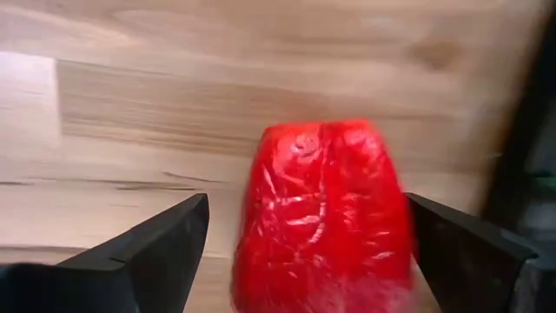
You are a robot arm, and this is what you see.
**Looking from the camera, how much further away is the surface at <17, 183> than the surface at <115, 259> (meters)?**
0.07 m

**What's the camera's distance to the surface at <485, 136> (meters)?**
0.14 m

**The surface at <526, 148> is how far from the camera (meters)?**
0.14 m

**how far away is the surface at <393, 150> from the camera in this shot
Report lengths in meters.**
0.14 m

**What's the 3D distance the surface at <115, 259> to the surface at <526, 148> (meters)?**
0.18 m

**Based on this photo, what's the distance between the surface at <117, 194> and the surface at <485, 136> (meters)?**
0.19 m

